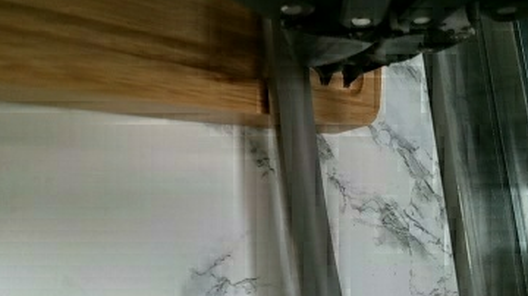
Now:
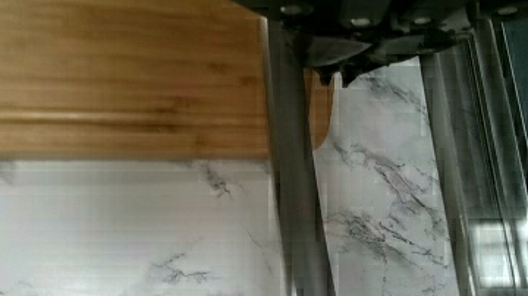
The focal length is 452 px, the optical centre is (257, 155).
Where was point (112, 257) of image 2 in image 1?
[139, 264]
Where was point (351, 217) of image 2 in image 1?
[382, 204]
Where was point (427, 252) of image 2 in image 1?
[438, 241]
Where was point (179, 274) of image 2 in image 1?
[226, 283]
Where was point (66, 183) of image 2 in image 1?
[67, 146]
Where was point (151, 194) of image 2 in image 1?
[187, 169]
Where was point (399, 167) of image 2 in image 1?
[415, 150]
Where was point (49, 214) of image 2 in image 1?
[39, 197]
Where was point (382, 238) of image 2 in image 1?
[406, 227]
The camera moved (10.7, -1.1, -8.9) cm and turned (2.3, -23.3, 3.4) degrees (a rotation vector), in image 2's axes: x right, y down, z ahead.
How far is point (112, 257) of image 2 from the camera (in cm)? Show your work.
Same point in image 1: (139, 264)
Lens distortion: small
With the camera's turn undone = (139, 264) rotated by (-2.3, 23.3, -3.4) degrees = (333, 283)
Disparity in x = 333 - 112 = 221 px
Pixels from centre = 333 - 257 = 76 px
Depth = (focal length * move right - pixels from centre * move ahead) / disparity = (452 * 10.7 - 76 * (-8.9)) / 221 = (4836.4 - (-676.4)) / 221 = 5512.8 / 221 = 24.9 cm
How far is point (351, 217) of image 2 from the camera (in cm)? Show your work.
Same point in image 1: (382, 204)
Lens distortion: small
With the camera's turn undone = (382, 204) rotated by (-2.3, 23.3, -3.4) degrees = (626, 221)
Disparity in x = 626 - 351 = 275 px
Pixels from centre = 626 - 257 = 369 px
Depth = (focal length * move right - pixels from centre * move ahead) / disparity = (452 * 10.7 - 369 * (-8.9)) / 275 = (4836.4 - (-3284.1)) / 275 = 8120.5 / 275 = 29.5 cm
